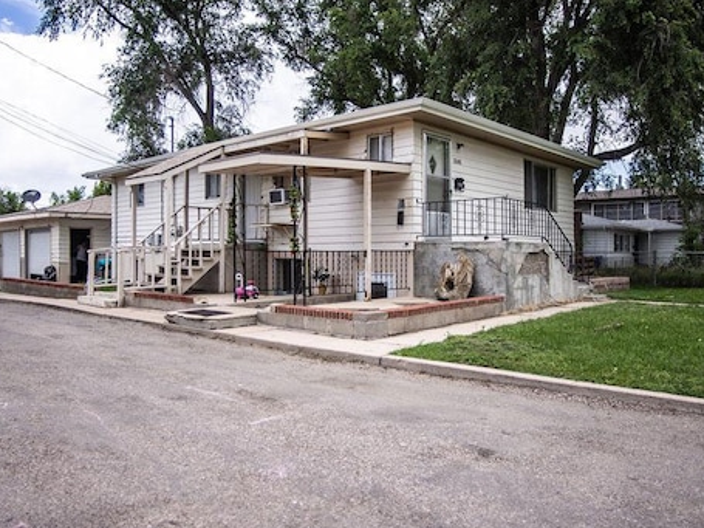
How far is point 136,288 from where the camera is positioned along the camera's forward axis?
1444 cm

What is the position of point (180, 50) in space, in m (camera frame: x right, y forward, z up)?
(-9.30, 32.20, 11.56)

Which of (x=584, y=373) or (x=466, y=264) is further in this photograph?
(x=466, y=264)

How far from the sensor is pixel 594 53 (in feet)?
56.8

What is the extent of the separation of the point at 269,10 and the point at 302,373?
30240 millimetres

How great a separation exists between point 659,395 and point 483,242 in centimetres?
711

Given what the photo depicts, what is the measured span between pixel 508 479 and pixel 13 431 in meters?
3.65

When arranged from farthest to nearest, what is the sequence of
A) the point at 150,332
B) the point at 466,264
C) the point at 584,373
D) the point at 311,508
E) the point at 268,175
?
the point at 268,175, the point at 466,264, the point at 150,332, the point at 584,373, the point at 311,508

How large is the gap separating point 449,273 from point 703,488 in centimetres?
846

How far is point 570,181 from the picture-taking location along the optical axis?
2001 cm

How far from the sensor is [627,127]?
2057 centimetres

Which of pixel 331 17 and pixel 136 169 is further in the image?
pixel 331 17

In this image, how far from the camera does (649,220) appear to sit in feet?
118

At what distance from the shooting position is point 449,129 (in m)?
13.9

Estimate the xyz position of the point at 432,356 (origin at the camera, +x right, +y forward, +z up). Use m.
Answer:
(1.01, 7.48, -1.17)

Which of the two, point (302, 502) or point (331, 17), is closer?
point (302, 502)

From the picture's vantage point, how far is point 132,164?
20.5 metres

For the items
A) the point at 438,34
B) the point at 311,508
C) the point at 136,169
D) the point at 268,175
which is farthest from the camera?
the point at 438,34

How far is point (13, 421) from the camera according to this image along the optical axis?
4749 mm

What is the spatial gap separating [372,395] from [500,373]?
161 cm

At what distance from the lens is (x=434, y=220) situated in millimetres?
13669

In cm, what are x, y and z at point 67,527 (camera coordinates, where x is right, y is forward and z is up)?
(-143, 299, -133)

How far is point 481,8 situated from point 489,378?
55.0 feet
